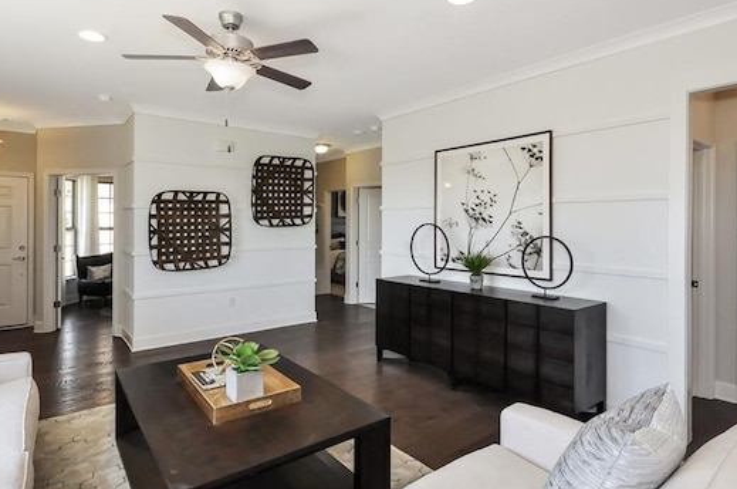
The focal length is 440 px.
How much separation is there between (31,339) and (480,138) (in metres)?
5.55

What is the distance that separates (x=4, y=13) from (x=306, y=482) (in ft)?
10.5

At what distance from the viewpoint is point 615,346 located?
10.6 ft

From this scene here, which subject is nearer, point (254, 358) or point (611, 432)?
point (611, 432)

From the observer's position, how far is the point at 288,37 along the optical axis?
2.89 meters

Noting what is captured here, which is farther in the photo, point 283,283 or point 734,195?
point 283,283

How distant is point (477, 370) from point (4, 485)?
9.83 feet

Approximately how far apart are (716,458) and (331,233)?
27.0 ft

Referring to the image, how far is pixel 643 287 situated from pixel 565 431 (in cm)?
180

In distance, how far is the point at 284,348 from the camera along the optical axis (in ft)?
15.8

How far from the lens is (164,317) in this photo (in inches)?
189

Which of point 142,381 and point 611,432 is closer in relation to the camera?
point 611,432

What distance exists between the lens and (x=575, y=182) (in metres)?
3.42

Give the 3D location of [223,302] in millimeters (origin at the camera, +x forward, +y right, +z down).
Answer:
(5234, -1763, 693)

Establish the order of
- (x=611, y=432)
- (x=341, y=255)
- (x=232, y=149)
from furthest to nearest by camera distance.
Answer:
(x=341, y=255) → (x=232, y=149) → (x=611, y=432)

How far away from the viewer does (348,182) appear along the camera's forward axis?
755 cm

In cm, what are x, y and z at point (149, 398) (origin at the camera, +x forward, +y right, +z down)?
(222, -113, 80)

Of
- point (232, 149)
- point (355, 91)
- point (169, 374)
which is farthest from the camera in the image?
point (232, 149)

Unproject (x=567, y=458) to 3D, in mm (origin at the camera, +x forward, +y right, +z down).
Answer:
(1322, 568, 615)

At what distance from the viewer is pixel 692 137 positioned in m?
3.12

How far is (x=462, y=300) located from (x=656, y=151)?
1701mm

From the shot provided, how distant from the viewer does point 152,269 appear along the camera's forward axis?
4.72m

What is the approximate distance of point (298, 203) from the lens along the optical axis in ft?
19.1
